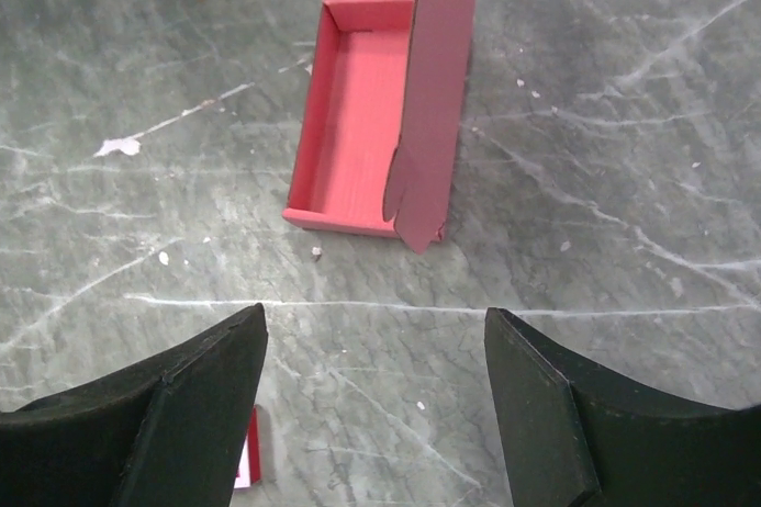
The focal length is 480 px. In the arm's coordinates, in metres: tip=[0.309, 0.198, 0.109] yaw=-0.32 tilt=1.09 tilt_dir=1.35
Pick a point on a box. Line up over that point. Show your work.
Box: at (380, 126)
Spot straight below the gripper: (418, 336)
Offset right in the image: about -0.021 m
Offset up in the image: about 0.117 m
Image right, in the arm's axes = (cos(yaw), sin(yaw)) = (cos(-0.32), sin(-0.32)) = (0.949, -0.315)
Image up, in the arm's axes = (-sin(yaw), cos(yaw)) = (0.315, 0.949)
Move = offset right * image right + offset up * image up = -0.021 * (0.949, -0.315) + 0.117 * (0.315, 0.949) = (0.017, 0.118) m
Target = tip + move = (0.309, 0.198) + (0.017, 0.118) = (0.326, 0.316) m
Length of the move = sqrt(0.017^2 + 0.118^2) = 0.119 m
Lined up before the move (within 0.02 m)? 0.119 >= 0.02, so no
